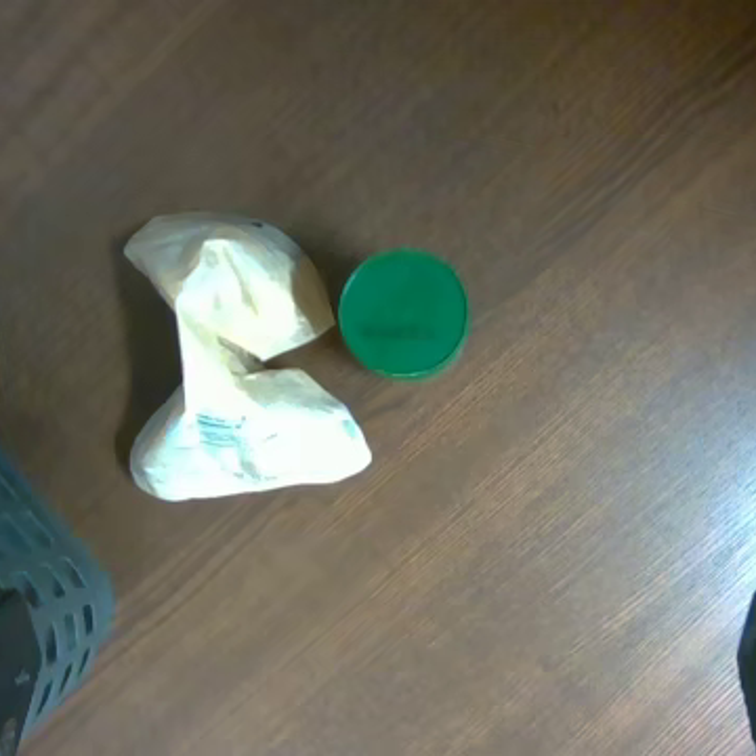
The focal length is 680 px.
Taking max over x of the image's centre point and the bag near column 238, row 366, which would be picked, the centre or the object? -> the centre
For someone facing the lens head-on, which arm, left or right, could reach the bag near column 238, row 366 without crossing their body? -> right
